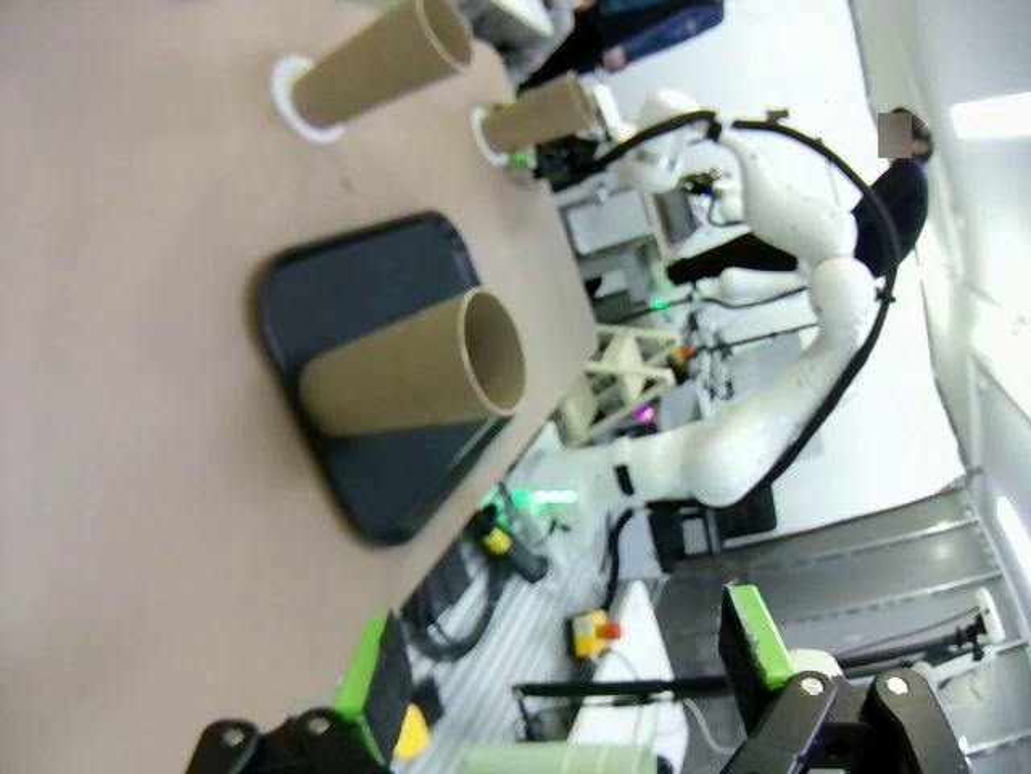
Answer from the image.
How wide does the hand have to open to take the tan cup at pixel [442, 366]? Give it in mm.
73 mm
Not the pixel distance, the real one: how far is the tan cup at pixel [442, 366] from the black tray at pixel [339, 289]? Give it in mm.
186 mm
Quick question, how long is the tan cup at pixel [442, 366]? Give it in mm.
169 mm
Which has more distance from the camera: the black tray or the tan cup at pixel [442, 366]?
the black tray
